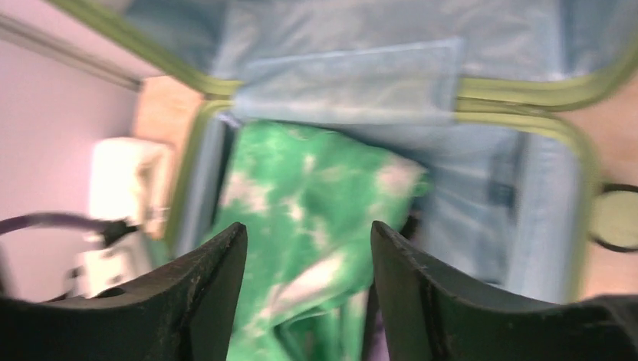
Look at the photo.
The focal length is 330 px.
- Guess how far point (x=540, y=46) is from the lens.
- approx. 10.4 inches
- Check which of point (x=418, y=128) and point (x=401, y=293) is farther from the camera.
- point (x=418, y=128)
- Estimate, in the real 3D scene, the distance from point (x=242, y=18) to point (x=252, y=320).
- approx. 13.9 inches
- Answer this for the image: point (x=242, y=18) closer to the camera than point (x=40, y=57)? Return a boolean.
- true
- depth from camera for point (x=287, y=293)
- approx. 12.8 inches
- How far would I have to move to get from point (x=418, y=128) to point (x=40, y=57) in a straight line?
- approx. 27.6 inches
- what is distance of point (x=252, y=320) to the camera
- approx. 14.1 inches
